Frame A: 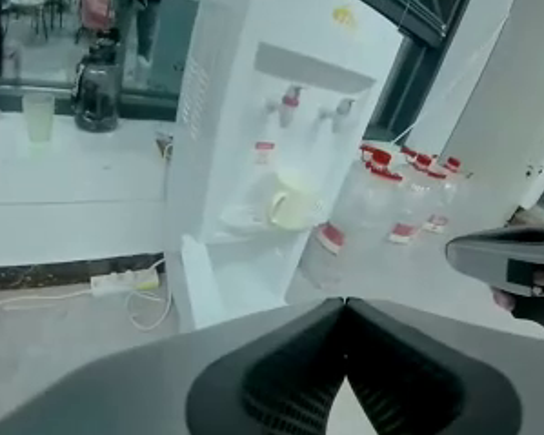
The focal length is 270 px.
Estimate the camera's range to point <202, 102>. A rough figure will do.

Around 43 cm.

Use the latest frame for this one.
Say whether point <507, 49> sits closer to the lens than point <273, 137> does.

No.

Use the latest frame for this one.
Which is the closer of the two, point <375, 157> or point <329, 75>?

Point <329, 75>.

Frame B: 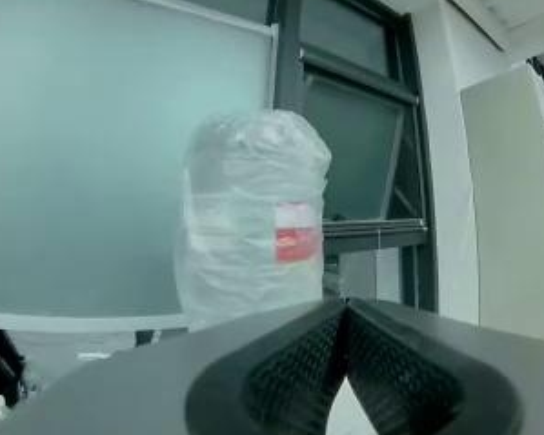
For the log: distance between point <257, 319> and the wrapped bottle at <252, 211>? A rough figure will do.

Around 34 cm.

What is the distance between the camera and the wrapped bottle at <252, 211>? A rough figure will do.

Around 43 cm.

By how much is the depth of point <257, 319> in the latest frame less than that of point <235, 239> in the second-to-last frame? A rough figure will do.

42 cm.

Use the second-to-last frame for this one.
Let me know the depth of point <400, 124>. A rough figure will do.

Around 146 cm.

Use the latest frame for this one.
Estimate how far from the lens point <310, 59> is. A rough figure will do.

Around 109 cm.

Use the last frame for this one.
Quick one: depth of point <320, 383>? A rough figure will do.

Around 10 cm.

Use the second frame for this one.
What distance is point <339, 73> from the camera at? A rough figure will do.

Around 117 cm.

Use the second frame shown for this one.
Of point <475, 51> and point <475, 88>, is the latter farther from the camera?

No.

